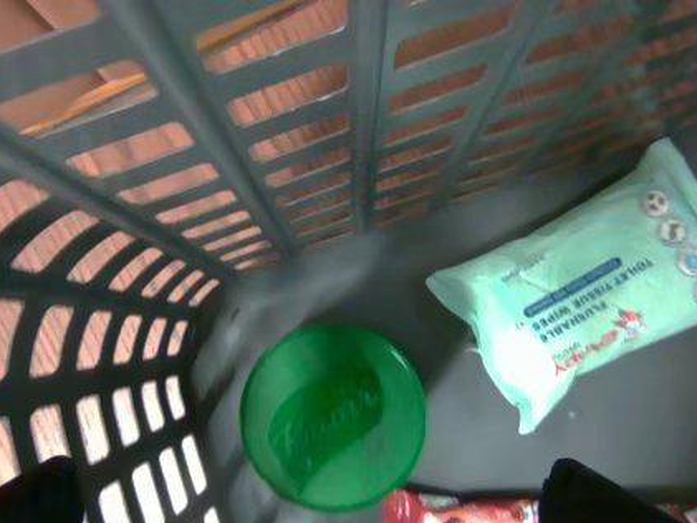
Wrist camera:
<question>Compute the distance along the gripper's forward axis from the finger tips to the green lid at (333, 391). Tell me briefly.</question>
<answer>8.0cm more.</answer>
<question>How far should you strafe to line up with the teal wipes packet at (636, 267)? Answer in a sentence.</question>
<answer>My estimate is 14.6cm to the right.</answer>
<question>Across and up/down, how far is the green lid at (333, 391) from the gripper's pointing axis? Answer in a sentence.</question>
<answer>You'd move 1.0cm to the right and 3.7cm down.</answer>
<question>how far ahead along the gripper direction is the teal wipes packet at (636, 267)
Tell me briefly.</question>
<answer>14.8cm from the fingertips.</answer>
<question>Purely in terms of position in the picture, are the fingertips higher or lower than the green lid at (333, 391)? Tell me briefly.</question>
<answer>The fingertips are lower in the picture.</answer>
